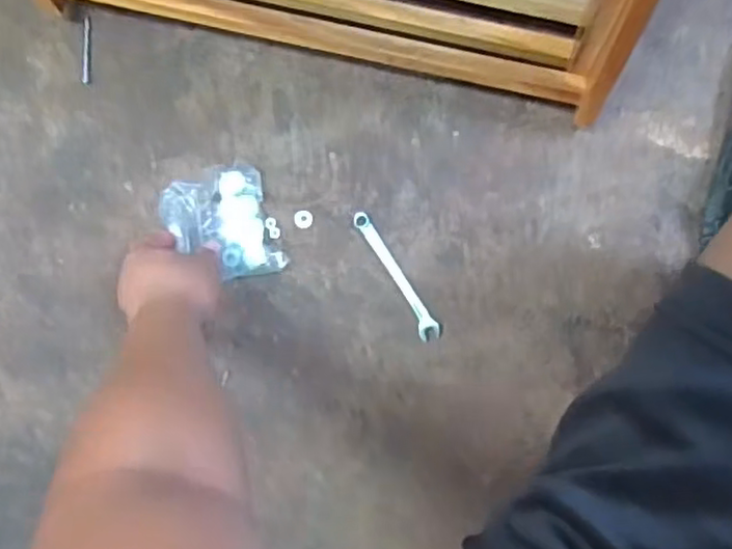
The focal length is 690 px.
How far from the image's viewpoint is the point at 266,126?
2.295ft

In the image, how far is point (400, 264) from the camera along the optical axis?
2.234ft

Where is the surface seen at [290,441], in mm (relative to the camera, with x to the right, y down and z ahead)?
(-76, 170, 708)

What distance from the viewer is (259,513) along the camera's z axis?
0.703 metres

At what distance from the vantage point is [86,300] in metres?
0.735

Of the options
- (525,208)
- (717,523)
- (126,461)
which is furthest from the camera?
(525,208)

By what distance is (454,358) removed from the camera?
0.681 m

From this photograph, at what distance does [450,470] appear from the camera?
2.253 feet

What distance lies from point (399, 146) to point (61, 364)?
0.423 meters

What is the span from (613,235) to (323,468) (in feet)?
1.208

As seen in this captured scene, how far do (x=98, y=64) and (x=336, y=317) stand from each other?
0.352 meters

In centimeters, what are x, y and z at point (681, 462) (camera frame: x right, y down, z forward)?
(11.6, 6.9, 24.8)

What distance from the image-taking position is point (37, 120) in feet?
2.392

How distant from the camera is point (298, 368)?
0.706 metres

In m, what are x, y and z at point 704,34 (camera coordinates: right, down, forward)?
(0.317, -0.224, 0.633)

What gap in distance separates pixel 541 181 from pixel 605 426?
39.5 cm

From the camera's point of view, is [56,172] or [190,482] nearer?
[190,482]

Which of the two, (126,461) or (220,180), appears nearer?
(126,461)

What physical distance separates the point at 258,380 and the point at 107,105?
31.9 centimetres

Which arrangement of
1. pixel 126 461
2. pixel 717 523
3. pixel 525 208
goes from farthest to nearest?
pixel 525 208
pixel 126 461
pixel 717 523

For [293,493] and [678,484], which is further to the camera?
[293,493]

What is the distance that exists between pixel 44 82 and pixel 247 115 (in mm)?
214

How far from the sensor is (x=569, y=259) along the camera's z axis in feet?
2.168
